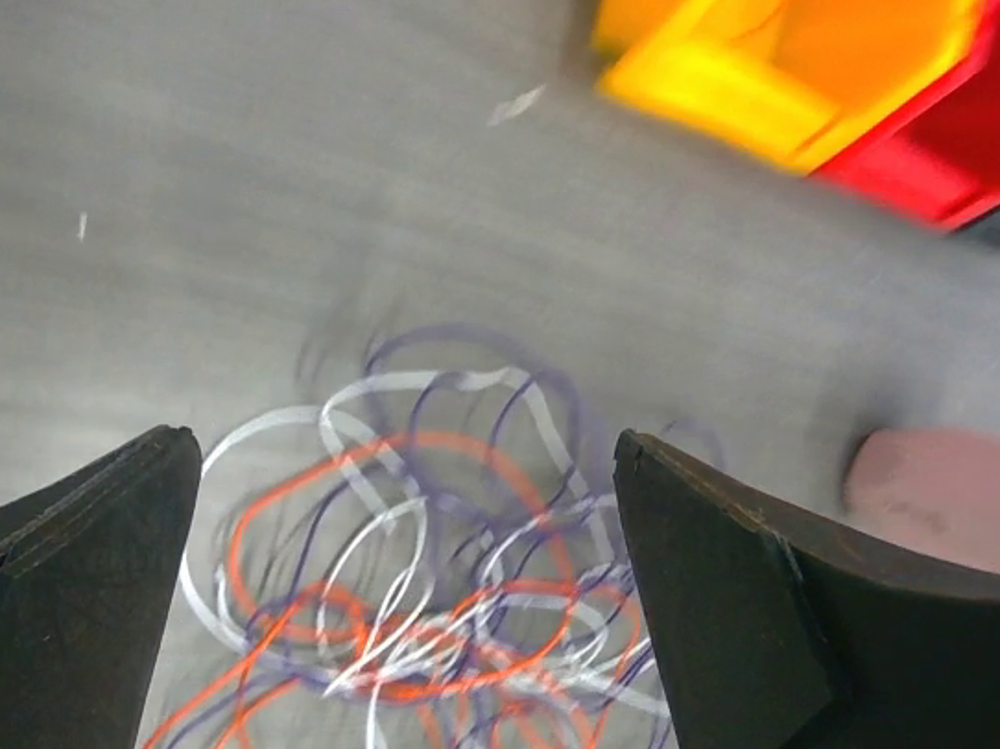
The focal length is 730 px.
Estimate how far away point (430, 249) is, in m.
0.270
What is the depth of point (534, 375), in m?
0.304
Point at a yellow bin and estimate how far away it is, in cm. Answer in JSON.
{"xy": [764, 30], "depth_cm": 32.0}
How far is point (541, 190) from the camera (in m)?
0.288
